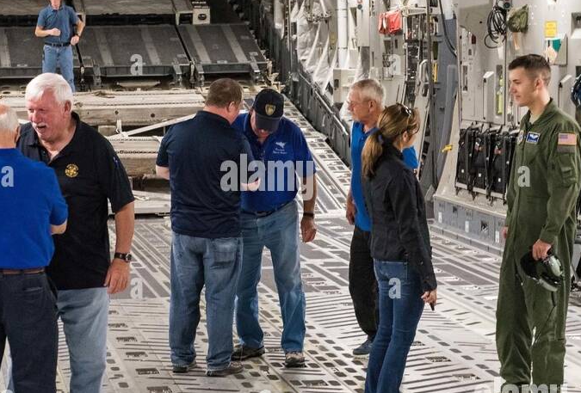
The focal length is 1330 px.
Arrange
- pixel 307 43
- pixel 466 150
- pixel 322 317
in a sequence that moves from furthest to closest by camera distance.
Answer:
pixel 307 43
pixel 466 150
pixel 322 317

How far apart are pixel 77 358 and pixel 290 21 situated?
45.3 feet

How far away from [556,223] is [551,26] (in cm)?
557

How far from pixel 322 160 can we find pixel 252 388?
9.04 meters

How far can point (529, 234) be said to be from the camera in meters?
7.14

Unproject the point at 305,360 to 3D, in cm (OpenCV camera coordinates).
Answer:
(10, 108, 871)

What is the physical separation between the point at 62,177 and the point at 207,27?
15134 millimetres

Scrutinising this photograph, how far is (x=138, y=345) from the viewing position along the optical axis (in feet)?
29.9

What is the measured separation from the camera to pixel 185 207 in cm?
805

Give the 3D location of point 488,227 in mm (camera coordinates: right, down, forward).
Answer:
(1937, 304, 13033)

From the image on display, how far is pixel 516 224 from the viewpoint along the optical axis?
7197 mm

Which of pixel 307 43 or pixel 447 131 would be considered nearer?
pixel 447 131

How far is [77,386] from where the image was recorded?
634 cm

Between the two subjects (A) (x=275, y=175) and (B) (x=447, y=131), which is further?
(B) (x=447, y=131)

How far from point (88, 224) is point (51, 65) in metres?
9.82

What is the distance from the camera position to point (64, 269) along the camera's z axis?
6146mm

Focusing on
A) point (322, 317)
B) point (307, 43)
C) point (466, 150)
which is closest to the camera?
point (322, 317)

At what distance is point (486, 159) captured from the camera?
43.5ft

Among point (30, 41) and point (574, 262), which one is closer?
point (574, 262)

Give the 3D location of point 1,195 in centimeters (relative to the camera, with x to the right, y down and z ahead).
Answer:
(-122, 0, 557)

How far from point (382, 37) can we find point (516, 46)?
3.43 meters

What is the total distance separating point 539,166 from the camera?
7.05 metres

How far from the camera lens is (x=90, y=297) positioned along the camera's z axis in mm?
6216
